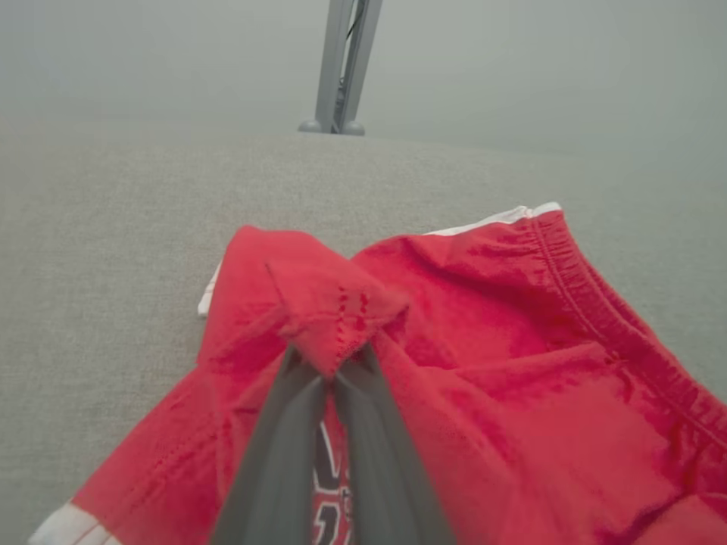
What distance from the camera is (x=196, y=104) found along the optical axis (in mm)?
565

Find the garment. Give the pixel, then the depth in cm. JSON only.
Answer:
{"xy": [533, 341], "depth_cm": 21.5}

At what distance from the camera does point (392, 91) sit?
0.622 metres

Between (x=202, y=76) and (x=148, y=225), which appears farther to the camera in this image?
(x=202, y=76)

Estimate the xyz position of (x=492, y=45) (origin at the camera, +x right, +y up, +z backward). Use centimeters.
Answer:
(19.8, 35.1, -59.3)

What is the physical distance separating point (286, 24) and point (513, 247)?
19.27 inches

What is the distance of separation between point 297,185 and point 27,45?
0.505 metres

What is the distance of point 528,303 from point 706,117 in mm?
848

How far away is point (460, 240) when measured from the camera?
21.7cm

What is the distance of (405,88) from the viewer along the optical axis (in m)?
0.622

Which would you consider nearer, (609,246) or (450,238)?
(450,238)

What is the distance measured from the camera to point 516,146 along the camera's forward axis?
0.738m

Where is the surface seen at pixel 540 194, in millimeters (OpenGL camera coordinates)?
(162, 72, -356)

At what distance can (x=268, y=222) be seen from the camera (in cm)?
24.4

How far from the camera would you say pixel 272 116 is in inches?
23.80

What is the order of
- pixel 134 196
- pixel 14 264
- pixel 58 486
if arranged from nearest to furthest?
1. pixel 58 486
2. pixel 14 264
3. pixel 134 196

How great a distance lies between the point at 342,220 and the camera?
0.262m

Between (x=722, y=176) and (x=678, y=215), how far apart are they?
2.351ft
